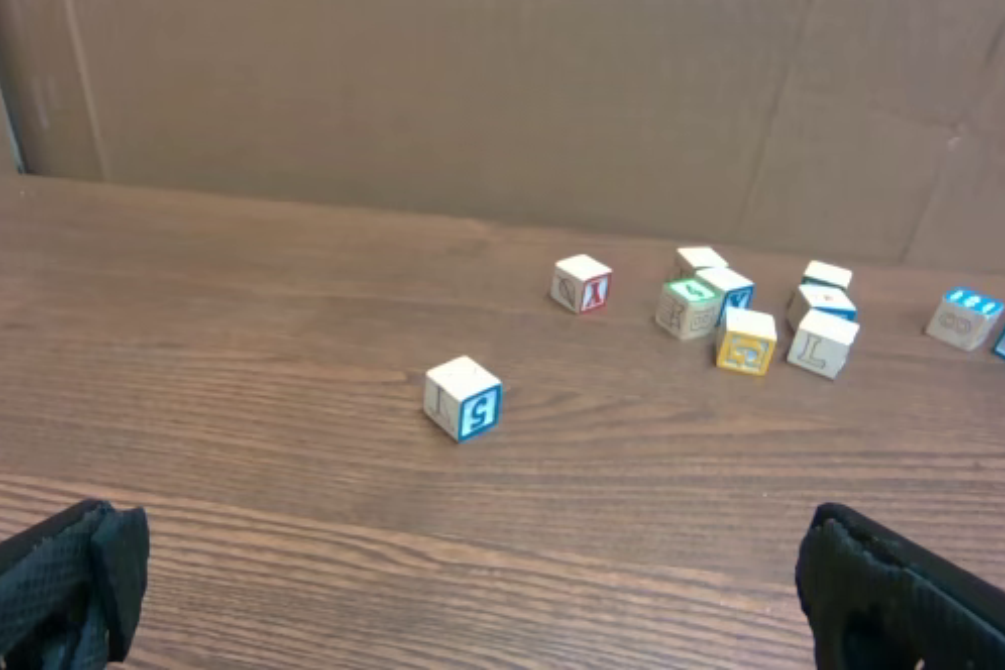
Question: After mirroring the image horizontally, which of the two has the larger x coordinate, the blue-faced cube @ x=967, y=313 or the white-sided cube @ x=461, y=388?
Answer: the white-sided cube

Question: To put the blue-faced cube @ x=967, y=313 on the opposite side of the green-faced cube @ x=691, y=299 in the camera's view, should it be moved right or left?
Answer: left

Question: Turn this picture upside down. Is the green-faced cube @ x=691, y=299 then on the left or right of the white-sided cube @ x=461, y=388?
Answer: left

